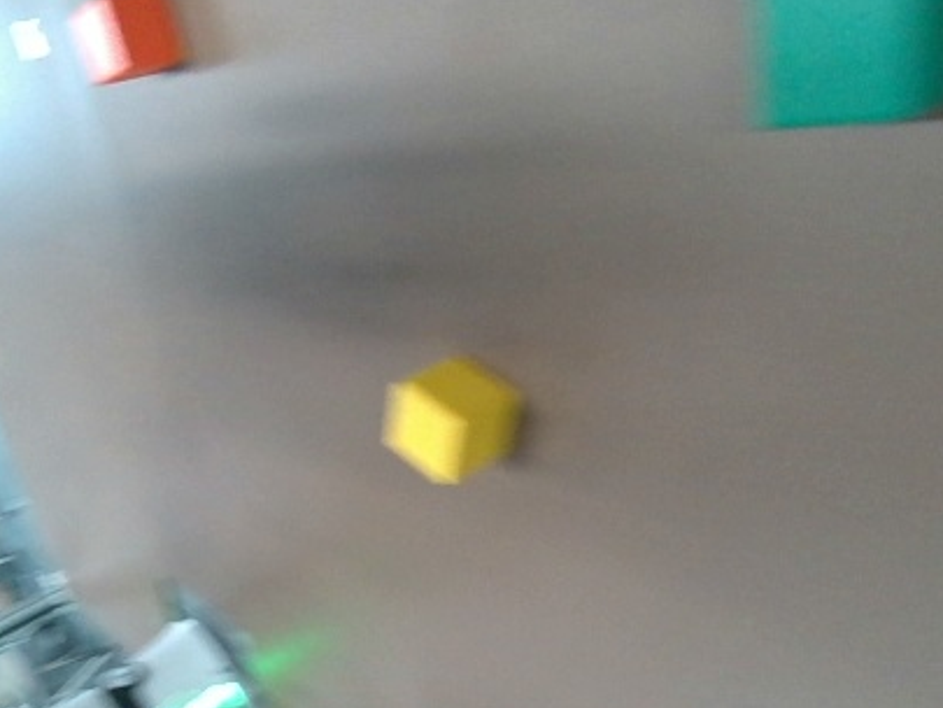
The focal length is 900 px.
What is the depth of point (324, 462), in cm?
73.2
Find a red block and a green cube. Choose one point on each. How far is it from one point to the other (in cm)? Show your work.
Red block: pixel (126, 33), depth ≈ 62.2 cm
Green cube: pixel (871, 33), depth ≈ 26.6 cm
Gap across the image ≈ 35.8 cm
Depth gap = 62.2 - 26.6 = 35.6 cm
Total distance = √(gap across the image² + depth gap²) = √(35.8² + 35.6²) = 50.5 cm
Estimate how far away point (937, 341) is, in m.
0.337
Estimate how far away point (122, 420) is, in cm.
106.5
